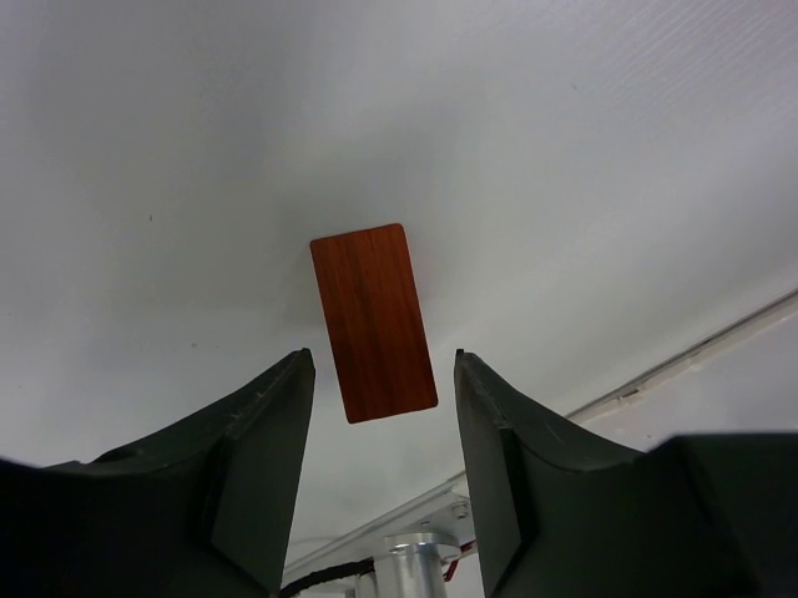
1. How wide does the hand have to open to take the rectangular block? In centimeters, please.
about 2.9 centimetres
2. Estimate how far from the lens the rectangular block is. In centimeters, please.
about 15.0 centimetres
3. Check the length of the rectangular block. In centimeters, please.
about 5.6 centimetres
